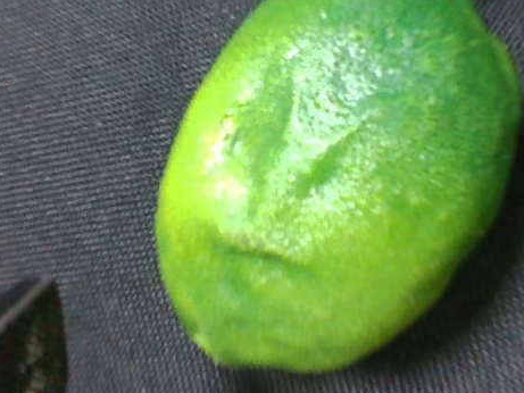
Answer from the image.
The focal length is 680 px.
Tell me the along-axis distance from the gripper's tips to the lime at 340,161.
approximately 0.5cm
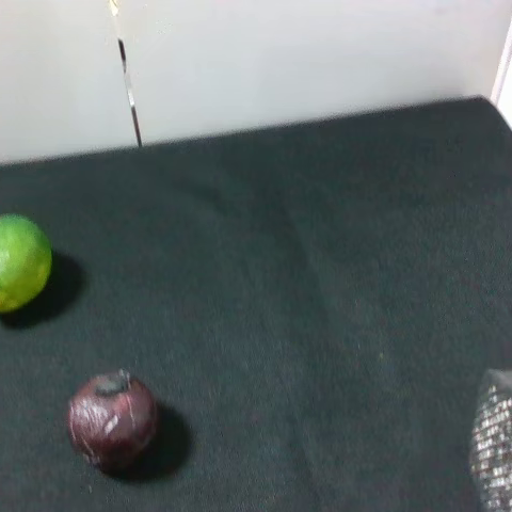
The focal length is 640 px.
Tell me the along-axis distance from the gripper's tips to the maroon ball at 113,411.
approximately 23.6cm
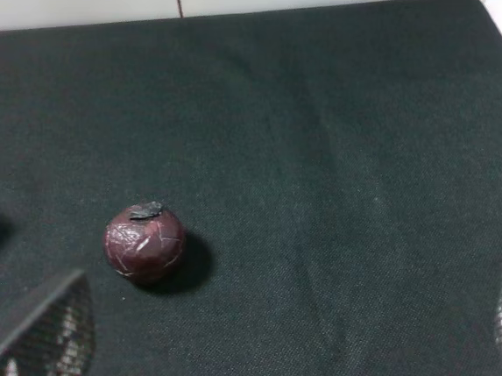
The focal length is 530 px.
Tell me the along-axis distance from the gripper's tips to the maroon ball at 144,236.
approximately 23.3cm
